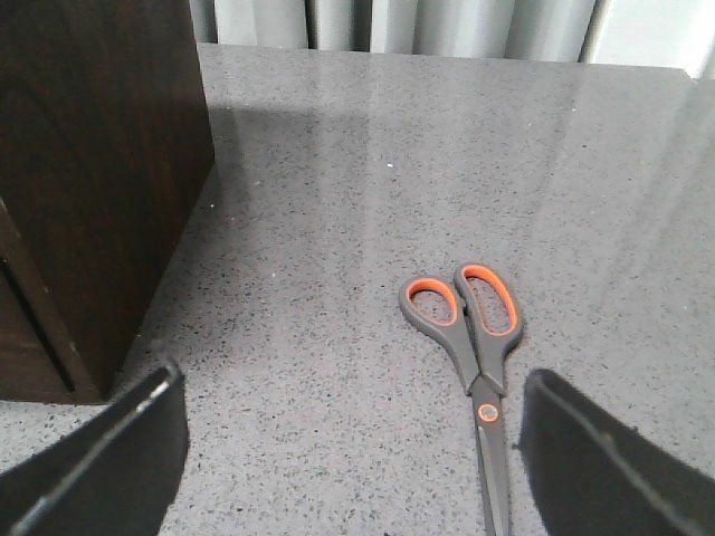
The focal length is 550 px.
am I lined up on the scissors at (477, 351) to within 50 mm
No.
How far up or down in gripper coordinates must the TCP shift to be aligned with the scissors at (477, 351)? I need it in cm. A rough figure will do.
10 cm down.
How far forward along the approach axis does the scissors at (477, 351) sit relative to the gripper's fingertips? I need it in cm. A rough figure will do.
Around 19 cm.
